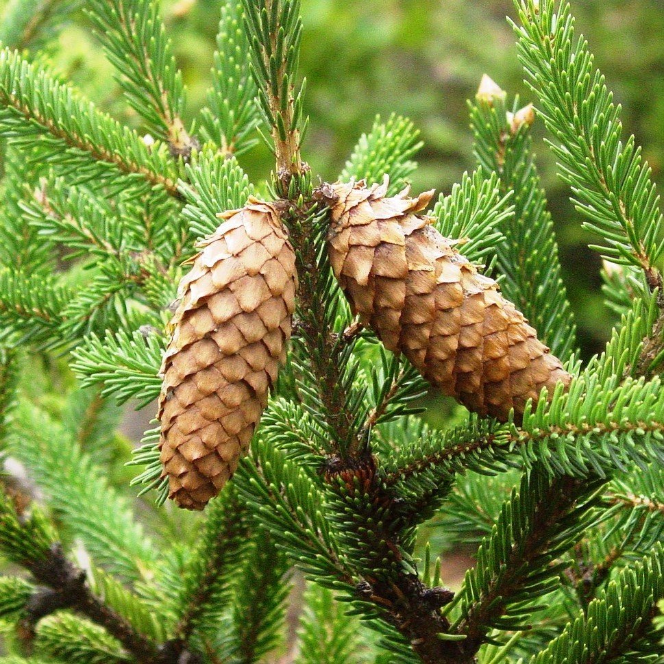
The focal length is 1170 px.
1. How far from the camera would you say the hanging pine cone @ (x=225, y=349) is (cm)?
24.9
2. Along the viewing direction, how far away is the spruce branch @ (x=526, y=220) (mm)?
334
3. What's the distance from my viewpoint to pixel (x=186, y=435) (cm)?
24.9
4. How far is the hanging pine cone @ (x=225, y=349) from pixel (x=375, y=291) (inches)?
1.4
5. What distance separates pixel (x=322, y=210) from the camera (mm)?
262
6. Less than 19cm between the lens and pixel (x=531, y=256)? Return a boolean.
false
